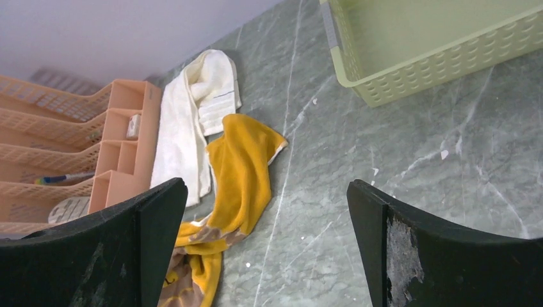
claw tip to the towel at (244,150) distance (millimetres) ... 285
